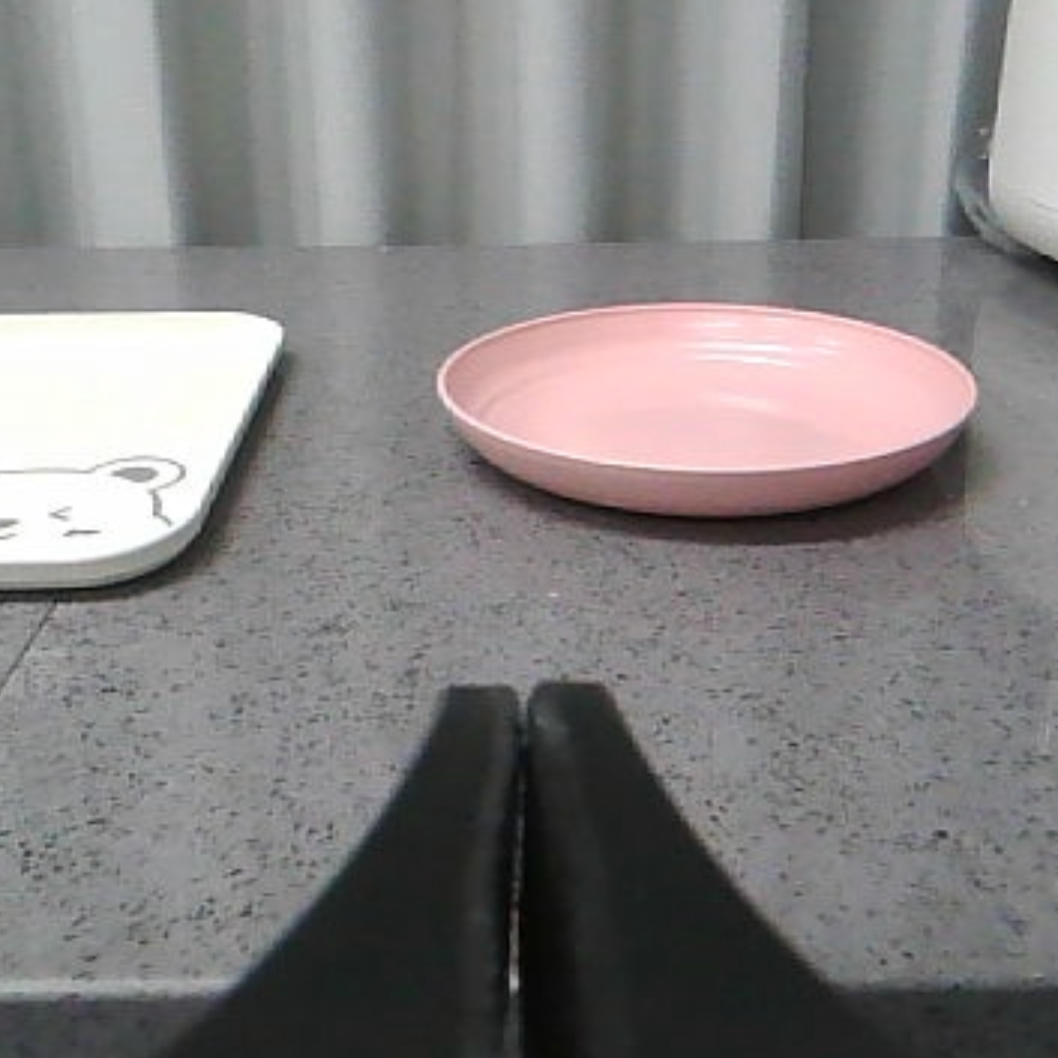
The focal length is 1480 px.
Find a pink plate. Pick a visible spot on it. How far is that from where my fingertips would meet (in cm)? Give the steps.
Where the fingertips would meet: at (527, 798), depth ≈ 12.0 cm
Pink plate: at (678, 409), depth ≈ 58.8 cm
Forward = object depth - fingertip depth = 58.8 - 12.0 = 46.8 cm
Right of the fingertips ≈ 6.0 cm
Down from the fingertips ≈ -3.7 cm
Distance = sqrt(forward^2 + right^2 + down^2) = sqrt(46.8^2 + 6.0^2 + (-3.7)^2) = 47.3 cm
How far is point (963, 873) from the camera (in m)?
0.32
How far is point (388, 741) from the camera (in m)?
0.37
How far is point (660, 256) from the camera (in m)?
0.87
